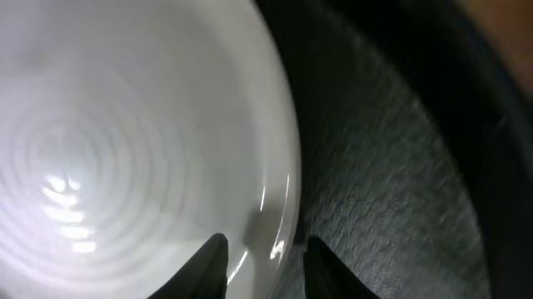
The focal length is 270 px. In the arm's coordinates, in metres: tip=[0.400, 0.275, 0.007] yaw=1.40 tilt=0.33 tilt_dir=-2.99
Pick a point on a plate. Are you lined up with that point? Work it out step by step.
Plate: at (125, 124)
Where the gripper would land: (267, 231)
Error right in the picture ≈ -0.061 m
Error up in the picture ≈ 0.042 m
Picture right, in the arm's axes = (cos(yaw), sin(yaw)) = (cos(1.40), sin(1.40)) = (0.170, 0.985)
Picture up, in the arm's axes = (-sin(yaw), cos(yaw)) = (-0.985, 0.170)
Move = error right · picture right + error up · picture up = -0.061 · (0.170, 0.985) + 0.042 · (-0.985, 0.170) = (-0.052, -0.053) m
Target = tip + move = (0.400, 0.275) + (-0.052, -0.053) = (0.348, 0.222) m
Length of the move = √((-0.052)² + (-0.053)²) = 0.074 m
Lined up (within 0.02 m)? 0.074 ≥ 0.02, so no
